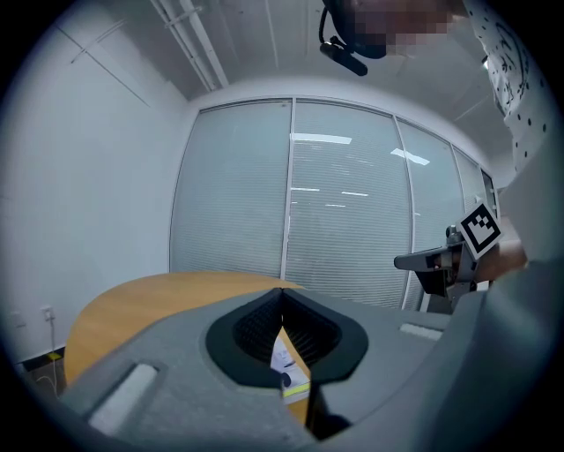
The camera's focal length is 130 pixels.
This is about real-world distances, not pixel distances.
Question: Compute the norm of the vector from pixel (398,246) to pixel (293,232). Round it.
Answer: About 91 cm.

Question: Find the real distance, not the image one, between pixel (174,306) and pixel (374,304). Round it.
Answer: About 133 cm.

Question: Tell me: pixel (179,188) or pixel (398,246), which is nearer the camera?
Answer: Pixel (398,246).

